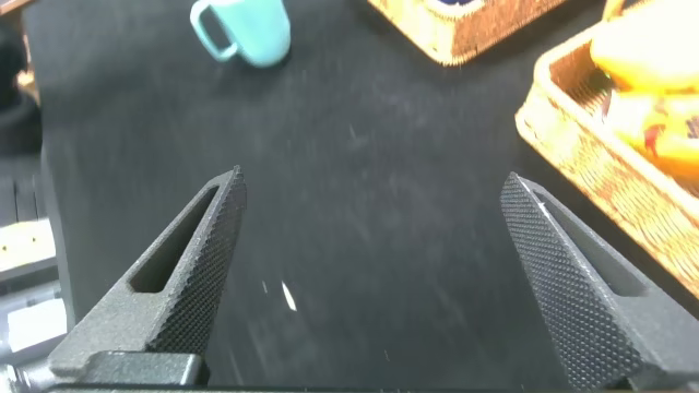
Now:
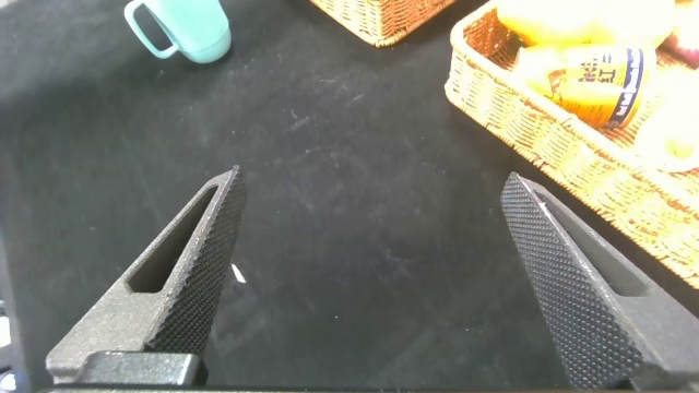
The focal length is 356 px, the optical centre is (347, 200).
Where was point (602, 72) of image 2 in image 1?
out of view
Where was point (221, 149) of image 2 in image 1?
[275, 161]
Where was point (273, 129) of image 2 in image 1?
[330, 146]
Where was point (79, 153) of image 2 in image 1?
[134, 150]
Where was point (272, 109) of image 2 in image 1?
[330, 124]
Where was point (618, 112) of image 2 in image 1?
out of view
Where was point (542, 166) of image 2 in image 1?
[620, 221]
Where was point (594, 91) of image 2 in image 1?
[695, 149]
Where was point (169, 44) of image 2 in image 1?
[228, 44]
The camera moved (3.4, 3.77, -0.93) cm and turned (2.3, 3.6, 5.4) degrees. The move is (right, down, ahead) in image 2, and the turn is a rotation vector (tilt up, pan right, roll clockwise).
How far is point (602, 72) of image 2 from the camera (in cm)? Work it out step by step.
In image 1: out of view, so can't triangulate
Estimated depth ≈ 26.6 cm
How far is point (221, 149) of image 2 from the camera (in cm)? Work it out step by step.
In image 1: (275, 161)
Lens distortion: small
With the camera's turn undone = (275, 161) rotated by (-2.3, -3.6, -5.4) degrees = (249, 183)
Parallax in y = 183 - 149 = 34 px
Pixels from centre = 183 - 200 = -17 px
Depth = (focal length × move down - pixels from centre × move ahead) / parallax = (356 × 3.77 - (-17) × (-0.93)) / 34 = (1342.12 - 15.81) / 34 = 1326.31 / 34 = 39.0 cm
